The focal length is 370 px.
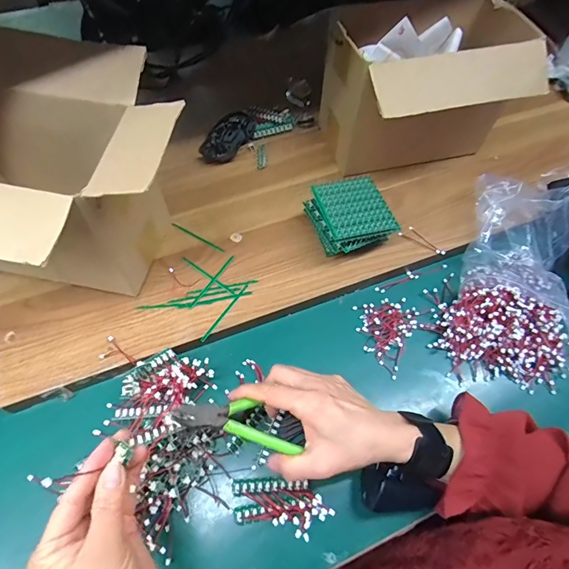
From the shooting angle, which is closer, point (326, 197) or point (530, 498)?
point (530, 498)

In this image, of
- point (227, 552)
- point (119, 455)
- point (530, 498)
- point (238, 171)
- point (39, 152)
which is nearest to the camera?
point (119, 455)

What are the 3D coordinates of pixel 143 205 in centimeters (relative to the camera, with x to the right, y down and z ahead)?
(-16.2, -9.1, 42.2)

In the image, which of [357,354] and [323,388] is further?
[357,354]

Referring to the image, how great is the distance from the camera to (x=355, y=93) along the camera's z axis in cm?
44.0

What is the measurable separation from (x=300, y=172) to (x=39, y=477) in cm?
48.7

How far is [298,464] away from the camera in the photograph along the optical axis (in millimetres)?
308

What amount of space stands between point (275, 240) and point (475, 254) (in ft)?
0.85

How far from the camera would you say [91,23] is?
0.70m

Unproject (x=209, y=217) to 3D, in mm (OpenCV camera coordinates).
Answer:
(-103, -92, 508)

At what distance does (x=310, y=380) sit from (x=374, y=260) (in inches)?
7.94

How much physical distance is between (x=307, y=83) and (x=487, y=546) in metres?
0.67

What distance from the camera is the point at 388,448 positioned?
1.017 ft

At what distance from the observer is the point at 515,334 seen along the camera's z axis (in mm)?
423

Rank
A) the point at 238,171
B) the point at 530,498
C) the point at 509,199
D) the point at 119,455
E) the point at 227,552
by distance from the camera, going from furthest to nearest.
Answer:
the point at 238,171
the point at 509,199
the point at 227,552
the point at 530,498
the point at 119,455

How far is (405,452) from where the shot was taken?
311 mm

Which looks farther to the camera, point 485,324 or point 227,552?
point 485,324

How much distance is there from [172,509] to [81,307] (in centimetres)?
24.6

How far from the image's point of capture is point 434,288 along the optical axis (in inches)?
18.80

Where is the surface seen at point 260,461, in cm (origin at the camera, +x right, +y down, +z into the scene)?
(-2.5, 18.1, 37.7)

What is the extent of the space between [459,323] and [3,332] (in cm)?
53.3

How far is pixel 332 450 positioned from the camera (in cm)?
30.3

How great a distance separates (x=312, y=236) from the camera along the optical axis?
1.589 feet
